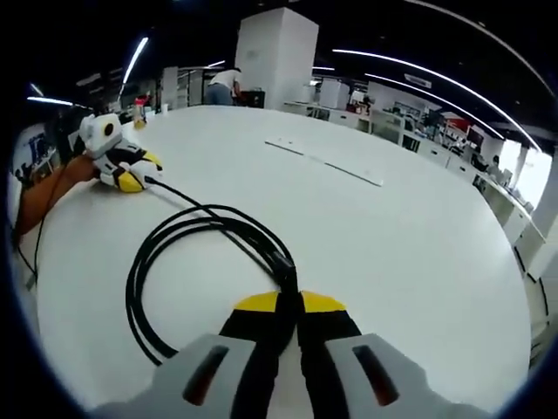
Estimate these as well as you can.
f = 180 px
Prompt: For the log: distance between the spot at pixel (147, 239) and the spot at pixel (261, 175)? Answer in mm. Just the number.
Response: 201

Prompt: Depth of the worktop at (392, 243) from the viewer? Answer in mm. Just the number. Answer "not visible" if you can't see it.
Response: 199

